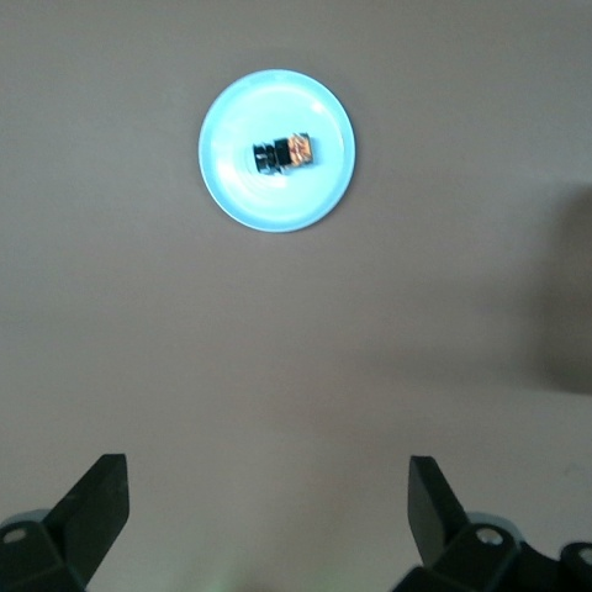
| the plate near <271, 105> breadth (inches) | 7 |
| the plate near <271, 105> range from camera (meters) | 0.57 |
